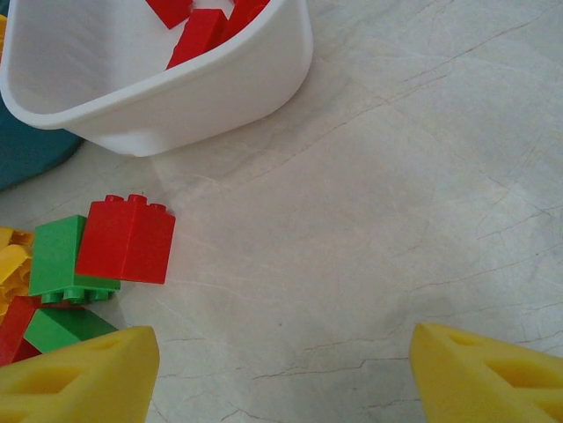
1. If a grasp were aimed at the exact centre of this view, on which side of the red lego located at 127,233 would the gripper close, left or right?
Right.
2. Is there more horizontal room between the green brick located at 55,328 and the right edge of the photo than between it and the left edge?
Yes.
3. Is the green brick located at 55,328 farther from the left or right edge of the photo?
Right.
